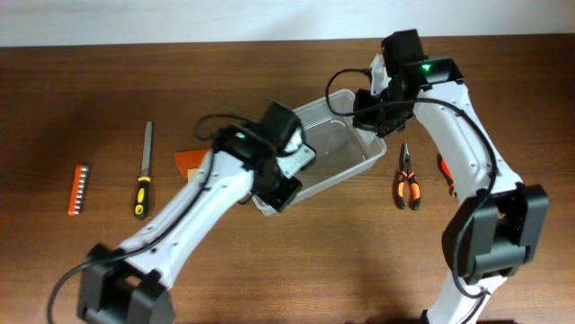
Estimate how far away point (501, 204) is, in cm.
49.4
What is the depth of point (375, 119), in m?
0.743
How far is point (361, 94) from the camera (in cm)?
74.9
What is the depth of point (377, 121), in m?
0.744
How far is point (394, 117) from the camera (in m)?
0.711
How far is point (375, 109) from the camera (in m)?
0.733
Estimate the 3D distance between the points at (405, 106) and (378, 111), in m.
0.065
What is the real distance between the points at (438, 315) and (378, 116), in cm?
34.4
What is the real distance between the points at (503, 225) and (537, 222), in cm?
4.8
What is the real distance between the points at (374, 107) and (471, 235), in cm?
32.6
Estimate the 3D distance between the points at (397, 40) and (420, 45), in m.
0.036
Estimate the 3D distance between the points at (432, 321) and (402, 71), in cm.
40.7
